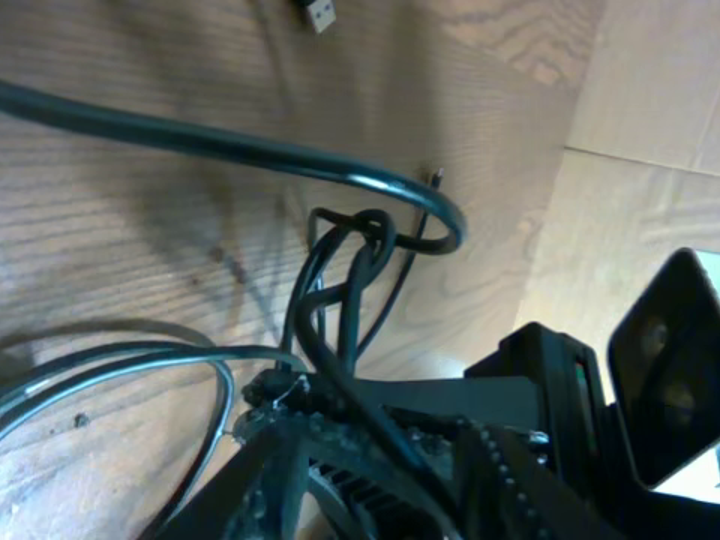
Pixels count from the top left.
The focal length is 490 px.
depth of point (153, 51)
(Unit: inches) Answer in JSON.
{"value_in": 5.8}
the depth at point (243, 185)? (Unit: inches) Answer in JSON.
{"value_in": 7.8}
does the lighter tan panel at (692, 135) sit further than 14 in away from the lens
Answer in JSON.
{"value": true}
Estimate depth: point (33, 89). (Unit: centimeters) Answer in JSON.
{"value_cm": 12.3}
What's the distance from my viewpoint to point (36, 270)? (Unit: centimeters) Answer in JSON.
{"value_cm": 13.9}
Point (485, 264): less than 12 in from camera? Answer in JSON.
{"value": false}
